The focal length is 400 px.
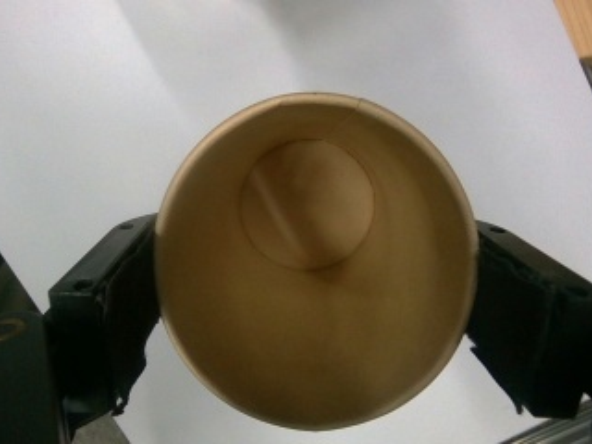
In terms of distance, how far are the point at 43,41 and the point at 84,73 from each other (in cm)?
4.0

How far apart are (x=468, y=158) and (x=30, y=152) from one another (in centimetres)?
36.9

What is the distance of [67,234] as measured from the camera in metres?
0.334

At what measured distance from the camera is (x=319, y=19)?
0.321 meters

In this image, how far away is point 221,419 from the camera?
37.0 centimetres

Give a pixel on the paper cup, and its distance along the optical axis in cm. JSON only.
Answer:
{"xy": [317, 269], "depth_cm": 16.4}

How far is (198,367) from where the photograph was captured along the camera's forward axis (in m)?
0.078

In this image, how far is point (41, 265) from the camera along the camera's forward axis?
0.336 m

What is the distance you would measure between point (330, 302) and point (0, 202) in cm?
33.0

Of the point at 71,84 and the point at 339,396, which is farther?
the point at 71,84

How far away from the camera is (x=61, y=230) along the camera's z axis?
33.3 cm

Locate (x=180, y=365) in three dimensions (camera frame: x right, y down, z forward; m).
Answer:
(-0.106, 0.131, 0.359)

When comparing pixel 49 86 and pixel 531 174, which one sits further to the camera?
pixel 531 174

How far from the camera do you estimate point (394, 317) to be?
0.099 m

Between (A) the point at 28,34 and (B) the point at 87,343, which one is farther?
(A) the point at 28,34

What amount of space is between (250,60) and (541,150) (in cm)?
25.3

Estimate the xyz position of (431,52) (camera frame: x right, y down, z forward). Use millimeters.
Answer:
(109, -136, 332)

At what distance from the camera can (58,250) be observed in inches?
13.21
